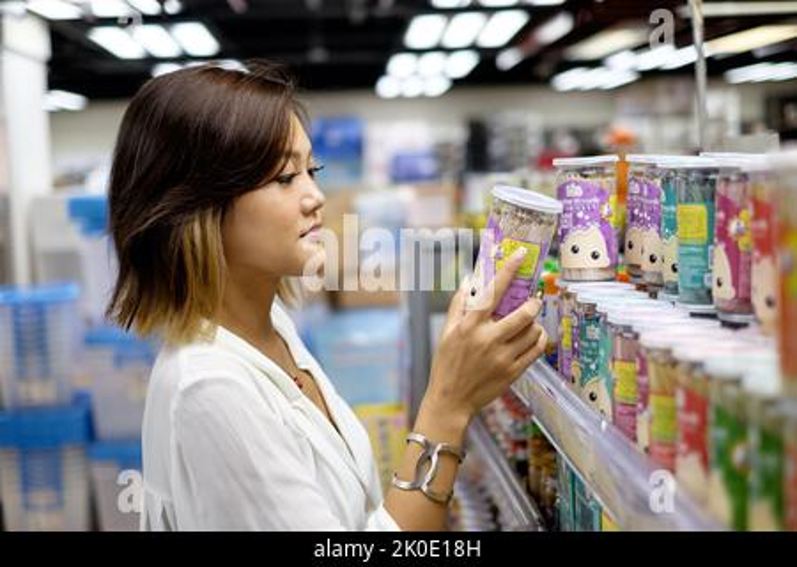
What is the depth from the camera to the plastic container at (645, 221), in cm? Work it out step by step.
Edges: (642, 155), (642, 286)
Physical span across the line of sight ~ 24.1 cm
Span in pixels = 286 - 155 = 131 px
Focal length ~ 900 px
Distance from the camera = focal length * physical span / span in pixels = 900 * 24.1 / 131 = 165.6 cm
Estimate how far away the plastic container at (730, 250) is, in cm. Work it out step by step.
Edges: (729, 156), (732, 323)
Physical span across the line of sight ~ 22.5 cm
Span in pixels = sqrt((732 - 729)**2 + (323 - 156)**2) = 167 px
Distance from the camera = focal length * physical span / span in pixels = 900 * 22.5 / 167 = 121.3 cm
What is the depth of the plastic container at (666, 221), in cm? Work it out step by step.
Edges: (667, 161), (669, 300)
Physical span across the line of sight ~ 23.3 cm
Span in pixels = sqrt((669 - 667)**2 + (300 - 161)**2) = 139 px
Distance from the camera = focal length * physical span / span in pixels = 900 * 23.3 / 139 = 150.9 cm
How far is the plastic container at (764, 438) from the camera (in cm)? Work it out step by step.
Edges: (763, 368), (766, 531)
Physical span across the line of sight ~ 16.8 cm
Span in pixels = sqrt((766 - 763)**2 + (531 - 368)**2) = 163 px
Distance from the camera = focal length * physical span / span in pixels = 900 * 16.8 / 163 = 92.8 cm
